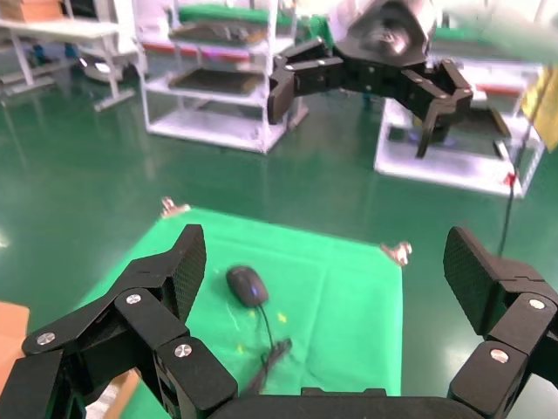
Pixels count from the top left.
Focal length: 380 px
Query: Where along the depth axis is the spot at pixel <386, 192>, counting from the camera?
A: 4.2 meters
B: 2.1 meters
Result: B
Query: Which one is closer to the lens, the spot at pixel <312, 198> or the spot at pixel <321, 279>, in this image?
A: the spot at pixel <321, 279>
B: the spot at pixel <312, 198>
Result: A
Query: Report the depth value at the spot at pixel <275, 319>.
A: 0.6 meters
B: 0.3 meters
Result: A
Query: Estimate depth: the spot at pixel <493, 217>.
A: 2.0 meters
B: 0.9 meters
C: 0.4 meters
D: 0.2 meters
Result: A
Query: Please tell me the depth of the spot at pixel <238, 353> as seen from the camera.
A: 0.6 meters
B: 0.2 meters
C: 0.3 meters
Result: A
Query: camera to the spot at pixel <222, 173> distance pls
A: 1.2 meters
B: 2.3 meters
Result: B
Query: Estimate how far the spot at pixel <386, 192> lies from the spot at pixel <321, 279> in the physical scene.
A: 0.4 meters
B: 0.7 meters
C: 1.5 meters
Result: C
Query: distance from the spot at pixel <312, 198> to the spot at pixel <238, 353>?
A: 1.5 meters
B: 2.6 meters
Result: A
